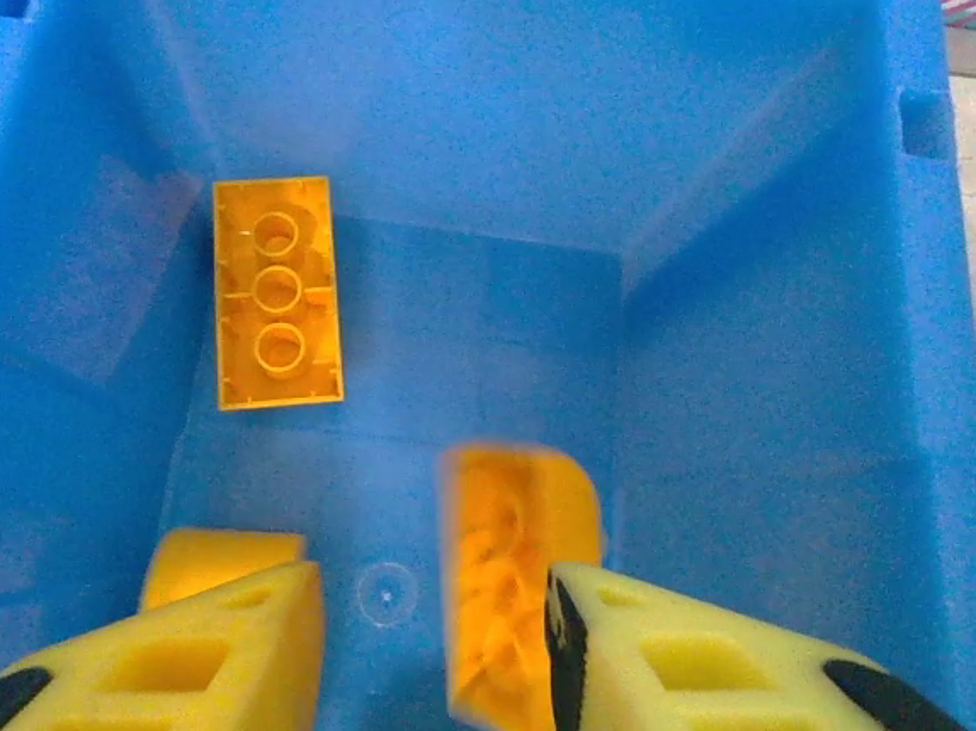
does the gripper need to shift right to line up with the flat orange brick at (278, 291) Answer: No
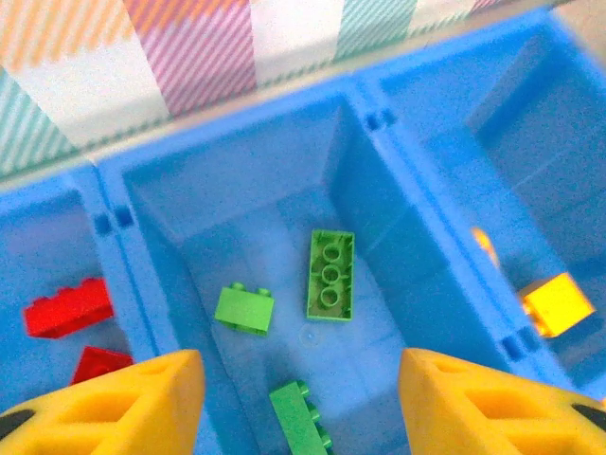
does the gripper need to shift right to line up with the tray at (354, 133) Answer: Yes
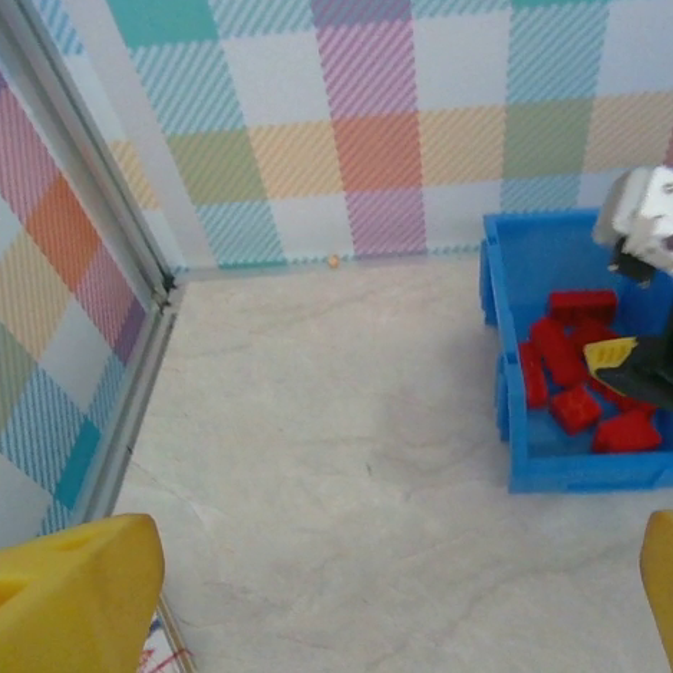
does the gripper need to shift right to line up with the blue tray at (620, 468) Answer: Yes
